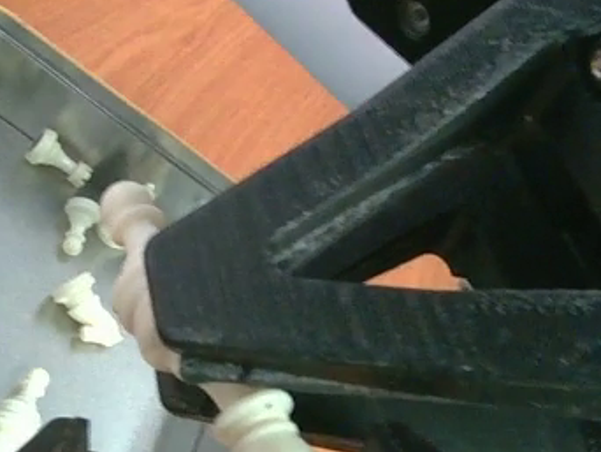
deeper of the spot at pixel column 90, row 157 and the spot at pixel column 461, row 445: the spot at pixel column 90, row 157
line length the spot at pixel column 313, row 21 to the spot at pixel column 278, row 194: 20.6 in
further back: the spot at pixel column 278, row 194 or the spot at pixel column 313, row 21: the spot at pixel column 313, row 21
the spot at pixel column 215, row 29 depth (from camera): 18.8 in
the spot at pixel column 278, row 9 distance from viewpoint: 23.0 in
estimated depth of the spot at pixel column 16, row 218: 10.9 in
